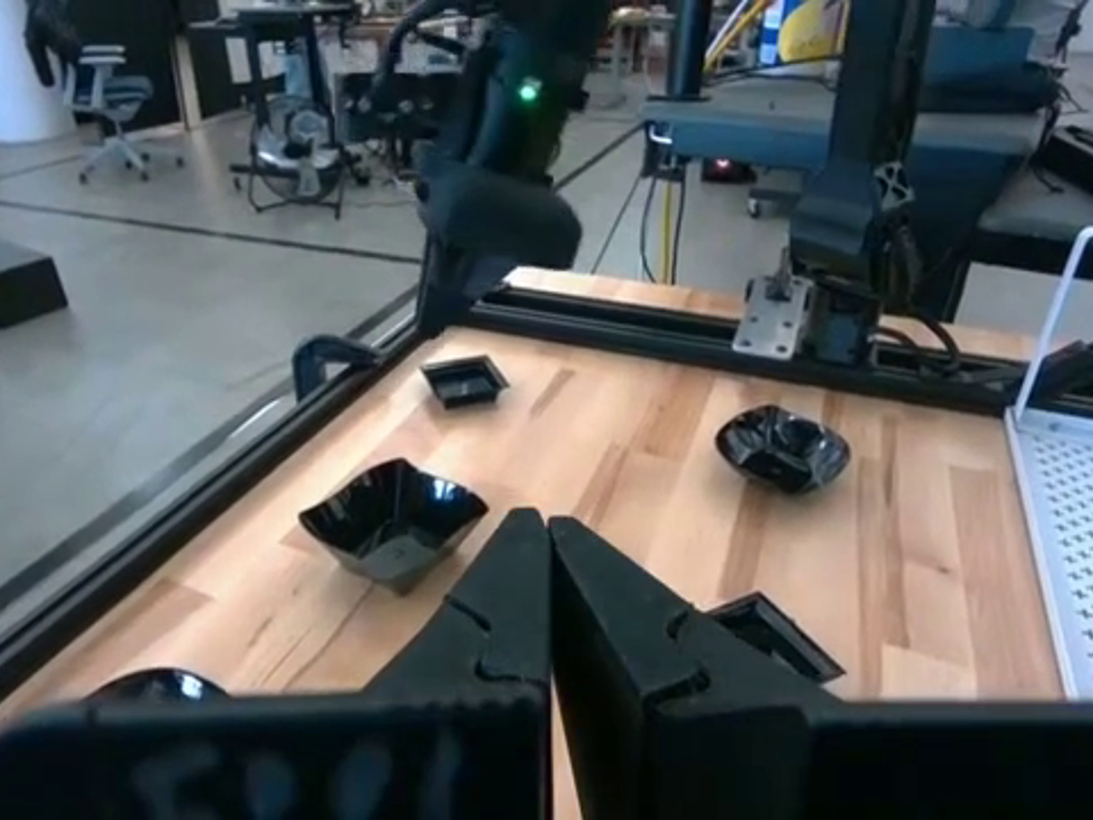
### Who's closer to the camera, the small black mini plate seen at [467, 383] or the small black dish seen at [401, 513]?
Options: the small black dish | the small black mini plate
the small black dish

